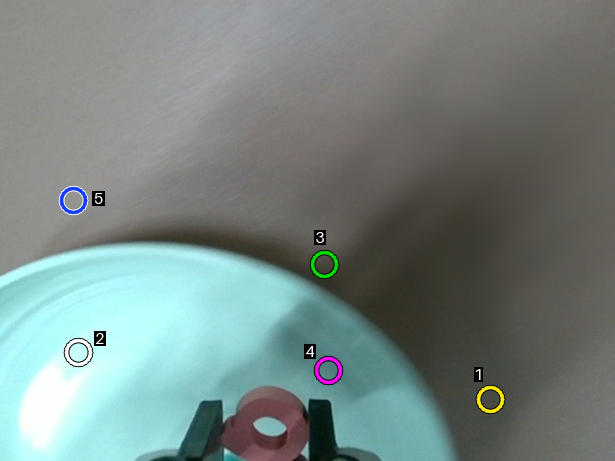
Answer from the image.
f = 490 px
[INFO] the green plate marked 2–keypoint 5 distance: 5.4cm
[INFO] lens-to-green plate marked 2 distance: 16.9cm
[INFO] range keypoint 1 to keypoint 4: 6.4cm
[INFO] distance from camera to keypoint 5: 16.3cm
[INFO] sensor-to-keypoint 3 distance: 16.7cm
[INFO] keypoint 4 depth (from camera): 16.6cm
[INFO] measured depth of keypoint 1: 17.9cm
